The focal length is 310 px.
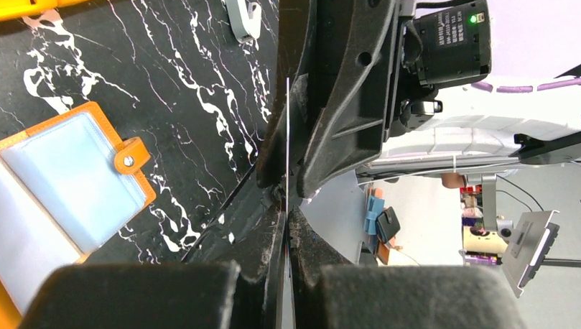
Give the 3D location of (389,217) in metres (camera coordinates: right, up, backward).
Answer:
(0.299, -0.159, -0.934)

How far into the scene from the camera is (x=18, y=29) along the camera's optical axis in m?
0.224

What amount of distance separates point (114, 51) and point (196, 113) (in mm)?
107

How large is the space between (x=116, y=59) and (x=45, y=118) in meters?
0.086

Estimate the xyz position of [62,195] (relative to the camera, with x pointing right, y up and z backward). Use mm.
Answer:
(-169, -23, -227)

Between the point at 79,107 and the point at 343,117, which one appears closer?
the point at 343,117

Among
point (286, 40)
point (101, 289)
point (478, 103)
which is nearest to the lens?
point (101, 289)

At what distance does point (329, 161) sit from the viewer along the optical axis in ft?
0.561

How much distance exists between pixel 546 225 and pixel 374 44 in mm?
729

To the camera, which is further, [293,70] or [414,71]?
[414,71]

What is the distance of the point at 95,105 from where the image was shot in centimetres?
26.3

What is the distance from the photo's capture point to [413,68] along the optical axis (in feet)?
0.802

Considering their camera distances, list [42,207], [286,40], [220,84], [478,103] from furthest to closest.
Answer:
[220,84], [478,103], [42,207], [286,40]

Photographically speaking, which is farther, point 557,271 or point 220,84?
point 557,271

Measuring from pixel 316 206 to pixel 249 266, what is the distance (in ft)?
1.838

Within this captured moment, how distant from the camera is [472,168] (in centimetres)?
73.9

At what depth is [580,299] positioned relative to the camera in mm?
2151

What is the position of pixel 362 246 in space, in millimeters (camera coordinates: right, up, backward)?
(199, -226, -859)

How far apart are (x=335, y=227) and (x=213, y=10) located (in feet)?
1.615

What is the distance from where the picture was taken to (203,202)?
0.365 metres

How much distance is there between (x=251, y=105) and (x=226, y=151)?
9.4cm

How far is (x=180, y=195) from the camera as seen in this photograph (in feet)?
1.104

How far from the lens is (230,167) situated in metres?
0.414
